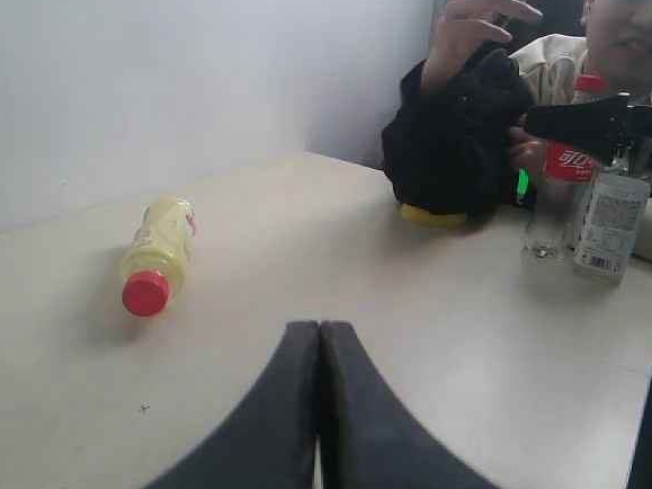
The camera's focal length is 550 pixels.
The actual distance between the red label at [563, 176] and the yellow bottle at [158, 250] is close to 47.6 cm.
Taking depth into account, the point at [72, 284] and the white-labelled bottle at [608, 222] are 62.0 cm apart.
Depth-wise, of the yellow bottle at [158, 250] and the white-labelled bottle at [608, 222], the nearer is the yellow bottle.
